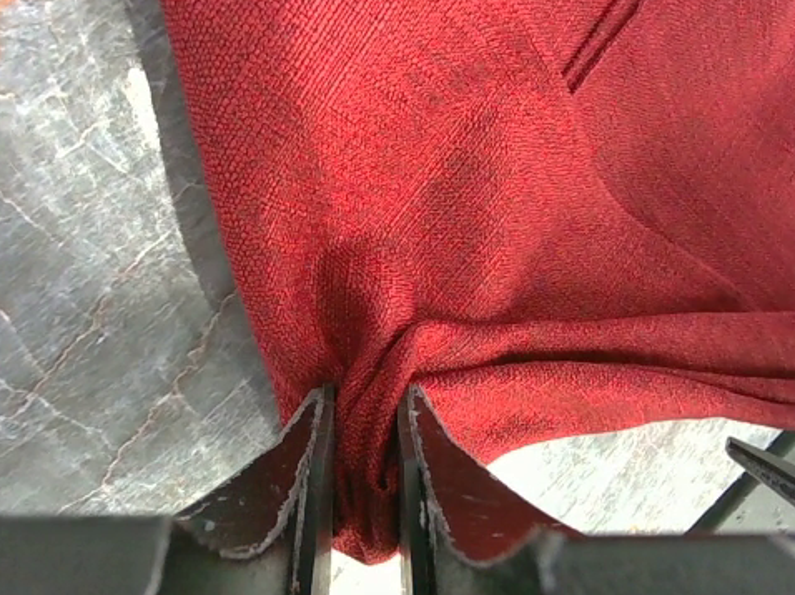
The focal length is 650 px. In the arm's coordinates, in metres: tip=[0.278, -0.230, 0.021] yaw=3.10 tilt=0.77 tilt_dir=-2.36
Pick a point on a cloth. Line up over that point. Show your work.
Cloth: pixel (509, 150)
Spot straight below the gripper: (366, 401)
Gap right in the image ~ 0.047 m
Gap up in the image ~ 0.053 m
Image right, in the arm's axes = (cos(yaw), sin(yaw)) = (cos(3.10), sin(3.10)) = (-0.999, 0.042)
Image up, in the arm's axes = (-sin(yaw), cos(yaw)) = (-0.042, -0.999)
Move = gap right * image right + gap up * image up = 0.047 * (-0.999, 0.042) + 0.053 * (-0.042, -0.999) = (-0.049, -0.051) m
Goal = tip + move = (0.278, -0.230) + (-0.049, -0.051) = (0.229, -0.281) m
Length of the move = sqrt((-0.049)**2 + (-0.051)**2) = 0.071 m
Lined up before the move (within 0.02 m)? 0.071 >= 0.02, so no
